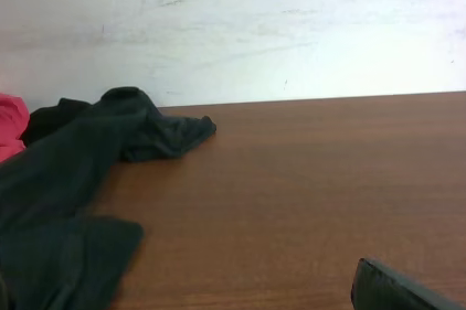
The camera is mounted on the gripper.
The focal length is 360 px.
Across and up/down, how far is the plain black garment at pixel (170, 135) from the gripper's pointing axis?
left 0.016 m / down 0.116 m
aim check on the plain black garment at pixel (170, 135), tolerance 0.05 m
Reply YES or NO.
NO
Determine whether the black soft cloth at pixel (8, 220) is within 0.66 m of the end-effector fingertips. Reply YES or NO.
YES
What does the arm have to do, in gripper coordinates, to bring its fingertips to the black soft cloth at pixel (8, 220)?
left 0.155 m / down 0.122 m / forward 0.189 m
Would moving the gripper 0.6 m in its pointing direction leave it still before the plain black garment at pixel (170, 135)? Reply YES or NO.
NO
